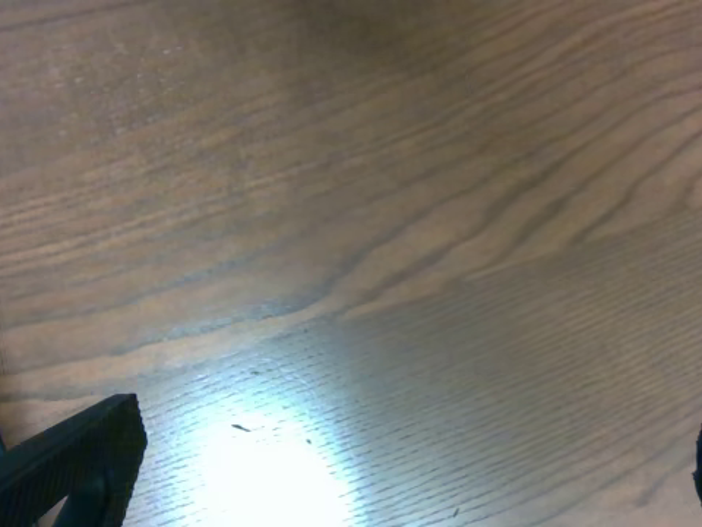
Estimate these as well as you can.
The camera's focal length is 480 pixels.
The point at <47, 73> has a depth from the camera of 25 cm.
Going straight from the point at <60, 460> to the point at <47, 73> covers 25 cm.
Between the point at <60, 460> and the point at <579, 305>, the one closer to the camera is the point at <60, 460>.
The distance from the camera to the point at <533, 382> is 28 cm.
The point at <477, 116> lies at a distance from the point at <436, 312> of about 11 cm.
